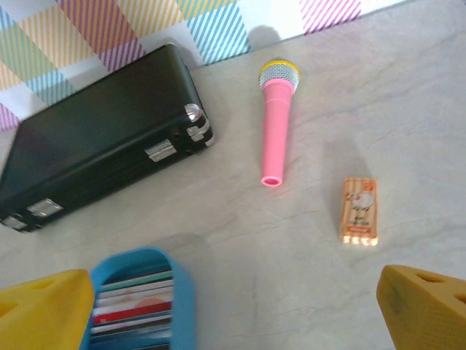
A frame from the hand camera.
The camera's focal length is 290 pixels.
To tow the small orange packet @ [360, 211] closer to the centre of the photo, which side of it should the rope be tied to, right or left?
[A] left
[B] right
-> [A]
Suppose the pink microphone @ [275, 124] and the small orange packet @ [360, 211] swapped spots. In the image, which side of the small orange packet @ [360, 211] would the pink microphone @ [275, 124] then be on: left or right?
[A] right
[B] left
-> [A]
